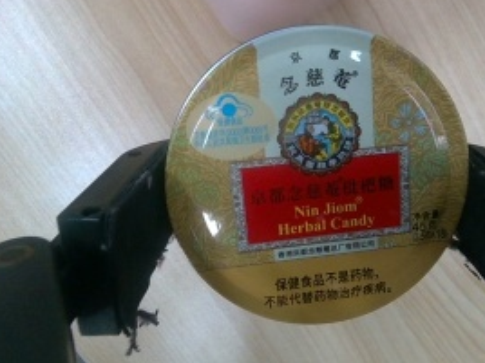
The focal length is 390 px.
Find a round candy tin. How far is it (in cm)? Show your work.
Position in the image: (317, 159)
Edge pixels: (167, 175), (465, 175)
Span in pixels = 465 − 167 = 298 px
Actual span ≈ 6.4 cm
Distance from the camera = focal length × actual span / span in pixels = 390 × 6.4 / 298 = 8.4 cm
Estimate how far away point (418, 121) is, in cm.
8.2
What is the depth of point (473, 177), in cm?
8.7
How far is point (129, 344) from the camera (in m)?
0.228
